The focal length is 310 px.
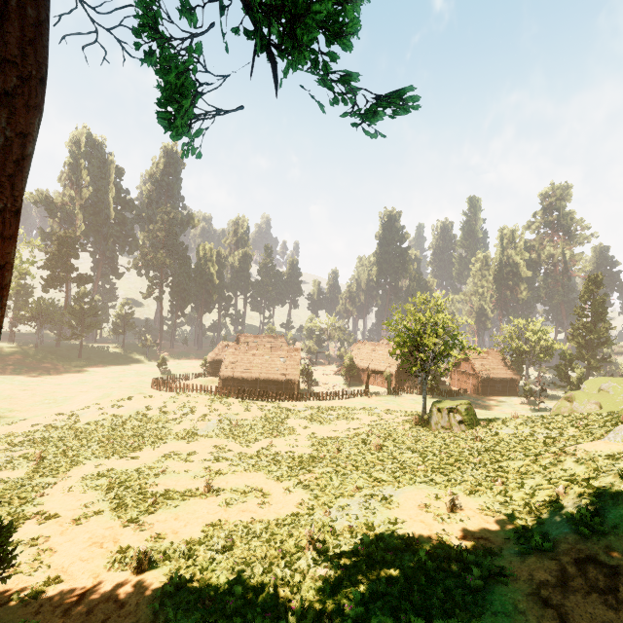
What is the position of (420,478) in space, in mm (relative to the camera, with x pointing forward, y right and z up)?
(14758, 5142, -7909)

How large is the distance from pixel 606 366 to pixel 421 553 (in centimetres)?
9324

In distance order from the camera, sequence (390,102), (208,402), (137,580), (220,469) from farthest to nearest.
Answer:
(208,402) → (220,469) → (137,580) → (390,102)

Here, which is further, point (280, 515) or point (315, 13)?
point (280, 515)

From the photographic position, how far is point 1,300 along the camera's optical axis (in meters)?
4.15

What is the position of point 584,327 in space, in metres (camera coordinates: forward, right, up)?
(58.34, 51.14, -3.01)

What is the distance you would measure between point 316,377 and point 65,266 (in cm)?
5684

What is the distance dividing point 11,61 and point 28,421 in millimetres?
35052

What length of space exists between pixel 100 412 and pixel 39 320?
45800mm

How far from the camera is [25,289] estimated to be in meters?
67.4

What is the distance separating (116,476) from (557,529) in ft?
67.9

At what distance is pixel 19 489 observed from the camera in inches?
647

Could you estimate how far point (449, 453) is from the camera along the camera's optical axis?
18.0 metres

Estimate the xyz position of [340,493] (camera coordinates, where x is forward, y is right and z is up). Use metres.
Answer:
(14.84, 1.37, -8.65)

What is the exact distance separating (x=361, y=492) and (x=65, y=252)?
72832 millimetres

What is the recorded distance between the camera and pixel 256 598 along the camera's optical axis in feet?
27.7

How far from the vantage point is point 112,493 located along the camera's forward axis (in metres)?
16.1

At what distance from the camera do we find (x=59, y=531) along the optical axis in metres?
12.7

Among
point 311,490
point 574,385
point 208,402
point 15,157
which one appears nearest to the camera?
point 15,157

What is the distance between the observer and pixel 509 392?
5600cm

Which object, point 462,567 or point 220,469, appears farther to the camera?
point 220,469

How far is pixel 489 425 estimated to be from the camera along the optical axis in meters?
24.3

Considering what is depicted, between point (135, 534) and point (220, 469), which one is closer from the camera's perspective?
point (135, 534)
